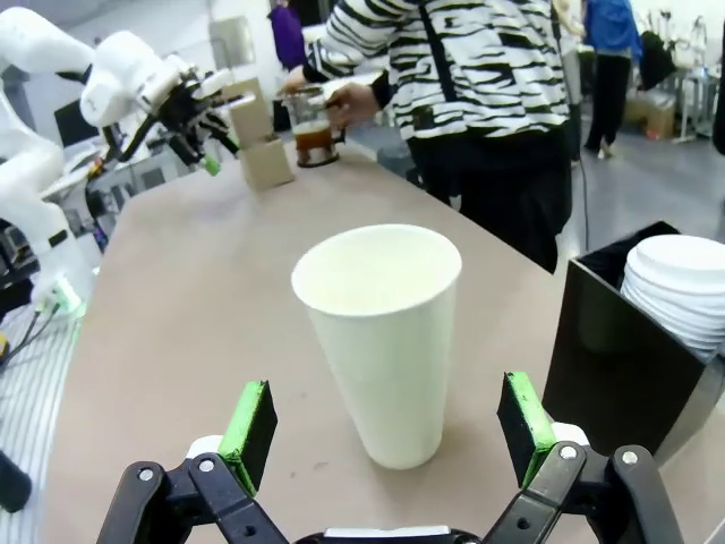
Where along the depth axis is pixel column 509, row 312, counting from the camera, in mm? About 410mm.
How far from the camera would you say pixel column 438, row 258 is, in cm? I'd estimate 23.5cm.
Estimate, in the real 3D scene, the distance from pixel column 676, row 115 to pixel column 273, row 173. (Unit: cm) 469.7cm
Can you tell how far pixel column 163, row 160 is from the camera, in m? I'd estimate 2.221m.
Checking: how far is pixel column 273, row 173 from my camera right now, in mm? Maybe 818mm.
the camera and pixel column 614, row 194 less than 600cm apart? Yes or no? Yes.
